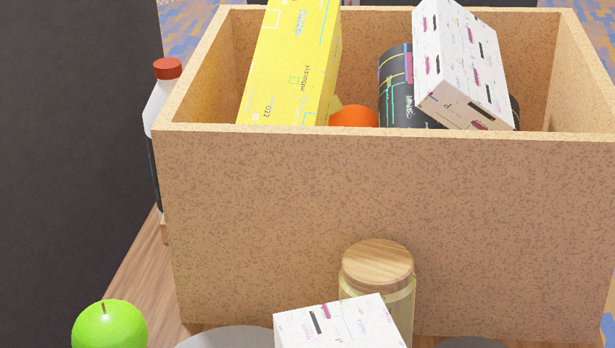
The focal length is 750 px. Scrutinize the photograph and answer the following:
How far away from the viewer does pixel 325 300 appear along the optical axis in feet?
2.346

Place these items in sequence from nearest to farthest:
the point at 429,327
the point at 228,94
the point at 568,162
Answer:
1. the point at 568,162
2. the point at 429,327
3. the point at 228,94

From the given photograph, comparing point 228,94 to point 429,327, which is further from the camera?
point 228,94

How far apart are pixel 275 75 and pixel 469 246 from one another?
23.7 cm

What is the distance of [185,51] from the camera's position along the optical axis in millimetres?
3708

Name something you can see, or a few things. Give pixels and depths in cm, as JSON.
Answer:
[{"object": "box", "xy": [294, 64], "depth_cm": 70.9}]

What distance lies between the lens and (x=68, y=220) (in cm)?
112.7

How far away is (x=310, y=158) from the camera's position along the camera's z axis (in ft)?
2.069

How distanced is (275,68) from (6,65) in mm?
413

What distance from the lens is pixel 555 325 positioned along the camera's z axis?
70.3 cm

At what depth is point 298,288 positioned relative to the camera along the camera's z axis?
0.710 metres

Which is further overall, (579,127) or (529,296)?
(579,127)

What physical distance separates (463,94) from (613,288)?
1.721 meters

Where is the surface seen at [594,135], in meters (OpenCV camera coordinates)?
(0.230, -0.031, 0.604)

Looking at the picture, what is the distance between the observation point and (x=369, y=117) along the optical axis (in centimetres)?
80.7

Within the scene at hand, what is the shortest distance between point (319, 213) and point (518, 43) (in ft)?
1.159

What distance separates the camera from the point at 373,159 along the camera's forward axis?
0.625m

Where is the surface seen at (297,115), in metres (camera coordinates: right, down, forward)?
(-0.009, -0.053, 0.677)
